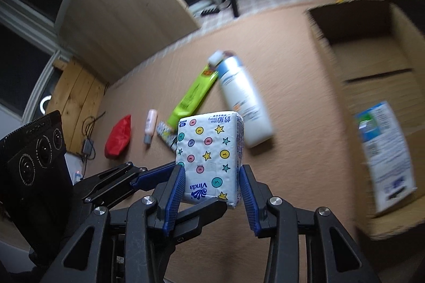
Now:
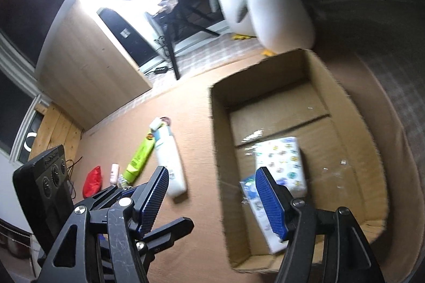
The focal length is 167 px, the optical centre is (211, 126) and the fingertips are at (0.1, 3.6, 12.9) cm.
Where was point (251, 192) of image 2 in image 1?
[365, 135]
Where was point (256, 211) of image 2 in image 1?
[369, 158]
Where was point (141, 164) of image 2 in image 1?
[194, 105]
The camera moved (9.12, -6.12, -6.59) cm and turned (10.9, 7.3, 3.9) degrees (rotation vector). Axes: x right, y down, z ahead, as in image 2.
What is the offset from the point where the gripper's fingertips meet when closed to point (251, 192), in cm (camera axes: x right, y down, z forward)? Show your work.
Match in image 1: (365, 135)
Lens distortion: too large to triangulate
Depth by eye ≈ 19.6 cm
Right of the camera ≈ 5.1 cm
Down from the camera ≈ 8.5 cm
From the fingertips = (right, down, depth) - fingertips = (5.1, 8.5, 19.6) - (0.1, 3.6, 12.9) = (5.0, 4.9, 6.7) cm
Would closing now pinch that exact spot? no
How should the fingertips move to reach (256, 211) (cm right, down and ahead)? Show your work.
Match in image 1: (369, 158)
Lens distortion: too large to triangulate
Depth by eye ≈ 17.7 cm
Right of the camera ≈ 5.5 cm
Down from the camera ≈ 10.2 cm
From the fingertips = (right, down, depth) - fingertips = (5.5, 10.2, 17.7) - (0.1, 3.6, 12.9) = (5.4, 6.6, 4.8) cm
Would closing now pinch that exact spot? no
